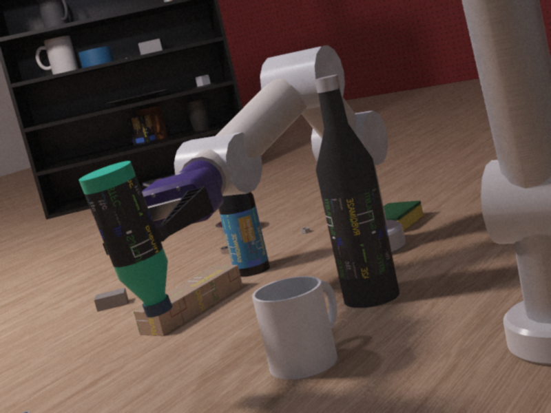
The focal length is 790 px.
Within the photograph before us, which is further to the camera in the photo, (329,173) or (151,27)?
(151,27)

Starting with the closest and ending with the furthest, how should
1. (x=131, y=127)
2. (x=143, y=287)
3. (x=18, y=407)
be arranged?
(x=143, y=287)
(x=18, y=407)
(x=131, y=127)

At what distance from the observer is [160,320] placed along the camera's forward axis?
42.94 inches

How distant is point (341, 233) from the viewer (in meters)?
1.012

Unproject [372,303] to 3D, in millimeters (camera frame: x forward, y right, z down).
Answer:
(1023, 127, 126)

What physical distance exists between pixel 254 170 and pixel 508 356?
1.494ft

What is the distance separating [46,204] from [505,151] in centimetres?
189.1

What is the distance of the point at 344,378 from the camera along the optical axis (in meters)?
0.833

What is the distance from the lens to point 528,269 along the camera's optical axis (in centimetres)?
76.7

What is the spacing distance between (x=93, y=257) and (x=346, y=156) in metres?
0.877

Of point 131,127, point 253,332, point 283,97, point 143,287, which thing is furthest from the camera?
point 131,127

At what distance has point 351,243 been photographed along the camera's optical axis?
100.9 centimetres

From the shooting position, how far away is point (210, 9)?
2531 mm

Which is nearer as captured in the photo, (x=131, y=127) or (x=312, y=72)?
(x=312, y=72)

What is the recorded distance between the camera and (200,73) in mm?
2637

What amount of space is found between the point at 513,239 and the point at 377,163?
0.469m

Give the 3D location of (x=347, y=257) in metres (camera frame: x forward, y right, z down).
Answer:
(1.018, 0.093, 0.066)

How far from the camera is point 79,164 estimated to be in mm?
2372

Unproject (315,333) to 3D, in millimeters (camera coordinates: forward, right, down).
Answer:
(853, 43, 138)

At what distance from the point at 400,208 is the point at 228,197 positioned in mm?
320

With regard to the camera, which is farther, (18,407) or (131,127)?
(131,127)

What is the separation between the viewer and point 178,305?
112.1 centimetres

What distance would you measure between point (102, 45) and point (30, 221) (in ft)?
2.038
